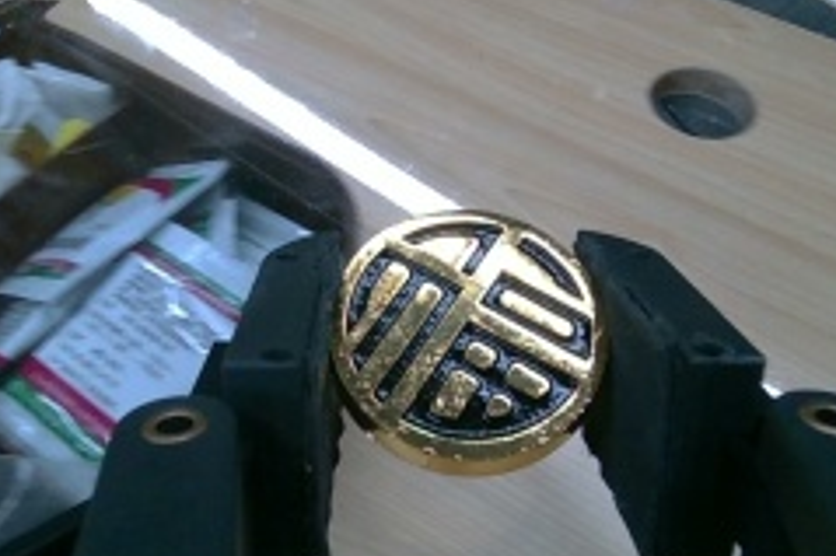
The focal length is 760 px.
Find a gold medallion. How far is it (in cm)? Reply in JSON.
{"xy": [466, 309], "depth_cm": 8.8}
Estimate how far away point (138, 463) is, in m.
0.061
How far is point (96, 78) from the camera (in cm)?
31.2
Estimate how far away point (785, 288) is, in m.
0.297
